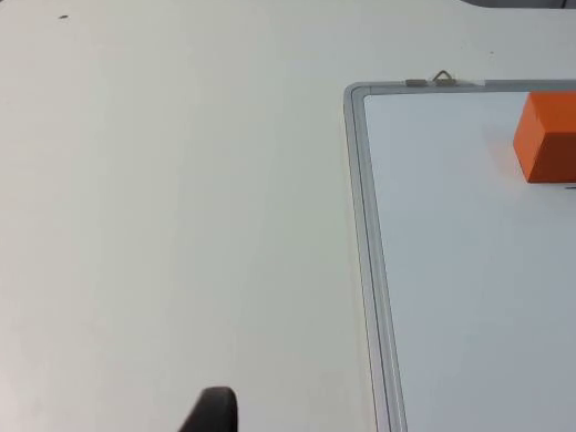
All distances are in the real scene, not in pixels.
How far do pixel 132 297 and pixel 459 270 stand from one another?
229 mm

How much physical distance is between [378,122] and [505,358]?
243 millimetres

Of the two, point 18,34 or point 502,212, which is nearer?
point 502,212

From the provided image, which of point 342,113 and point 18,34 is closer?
point 342,113

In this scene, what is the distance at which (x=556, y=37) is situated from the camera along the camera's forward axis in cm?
69.9

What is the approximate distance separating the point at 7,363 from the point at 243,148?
0.255 meters

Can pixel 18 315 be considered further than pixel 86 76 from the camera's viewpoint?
No

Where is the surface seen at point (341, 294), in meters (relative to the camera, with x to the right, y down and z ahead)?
(0.037, 0.054, 0.471)

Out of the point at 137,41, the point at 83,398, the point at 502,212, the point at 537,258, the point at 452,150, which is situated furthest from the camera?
the point at 137,41

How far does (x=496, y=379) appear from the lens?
42.2 centimetres

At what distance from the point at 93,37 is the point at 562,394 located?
545 millimetres

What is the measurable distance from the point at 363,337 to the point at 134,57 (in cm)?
38.5

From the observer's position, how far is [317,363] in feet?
1.422

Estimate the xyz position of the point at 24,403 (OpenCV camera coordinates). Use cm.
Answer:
(-16.2, 11.5, 41.2)

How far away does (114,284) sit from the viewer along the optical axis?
476mm

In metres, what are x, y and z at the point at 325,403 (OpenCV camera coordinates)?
(0.023, 0.115, 0.414)

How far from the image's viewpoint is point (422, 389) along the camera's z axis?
417 millimetres

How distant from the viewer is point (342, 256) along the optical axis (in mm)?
495

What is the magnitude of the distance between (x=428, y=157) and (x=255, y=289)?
7.52 inches

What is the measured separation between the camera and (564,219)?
514 millimetres

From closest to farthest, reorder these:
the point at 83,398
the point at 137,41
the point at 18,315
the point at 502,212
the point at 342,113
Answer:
1. the point at 83,398
2. the point at 18,315
3. the point at 502,212
4. the point at 342,113
5. the point at 137,41

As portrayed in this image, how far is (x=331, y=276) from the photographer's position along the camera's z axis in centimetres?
48.2

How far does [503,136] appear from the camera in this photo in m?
0.580
